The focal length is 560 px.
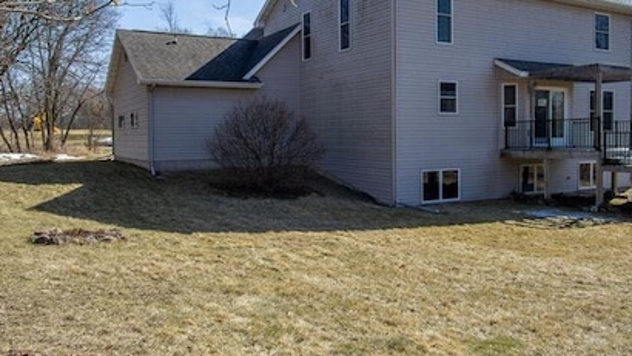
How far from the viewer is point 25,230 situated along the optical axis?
8835 millimetres

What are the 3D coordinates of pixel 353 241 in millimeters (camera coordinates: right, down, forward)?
(637, 1055, 9445)

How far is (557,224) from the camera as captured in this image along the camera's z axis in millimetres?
12276

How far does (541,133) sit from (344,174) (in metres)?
5.98

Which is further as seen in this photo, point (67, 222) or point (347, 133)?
point (347, 133)

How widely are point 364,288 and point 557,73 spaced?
10.8 m

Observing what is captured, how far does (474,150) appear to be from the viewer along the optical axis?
15356mm

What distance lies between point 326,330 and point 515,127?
12.7m

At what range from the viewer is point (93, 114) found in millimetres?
39261

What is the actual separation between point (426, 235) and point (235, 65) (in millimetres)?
9637

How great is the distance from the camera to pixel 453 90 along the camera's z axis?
1492 centimetres

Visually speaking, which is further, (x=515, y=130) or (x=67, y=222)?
(x=515, y=130)

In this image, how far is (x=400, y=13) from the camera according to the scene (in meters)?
13.7

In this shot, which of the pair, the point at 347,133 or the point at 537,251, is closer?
the point at 537,251

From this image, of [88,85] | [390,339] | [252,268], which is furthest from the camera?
[88,85]

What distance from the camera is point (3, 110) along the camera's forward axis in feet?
99.6

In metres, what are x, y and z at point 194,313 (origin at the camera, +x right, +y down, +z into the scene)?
(-1.13, 1.26, 5.26)

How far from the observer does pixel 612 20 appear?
18.1 metres

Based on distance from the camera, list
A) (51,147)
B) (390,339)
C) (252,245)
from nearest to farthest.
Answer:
(390,339) < (252,245) < (51,147)

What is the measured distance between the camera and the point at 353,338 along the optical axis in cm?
479

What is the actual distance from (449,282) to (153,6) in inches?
194

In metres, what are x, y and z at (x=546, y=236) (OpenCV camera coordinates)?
(4.45, 1.12, 10.80)

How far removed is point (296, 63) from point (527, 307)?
1315 cm
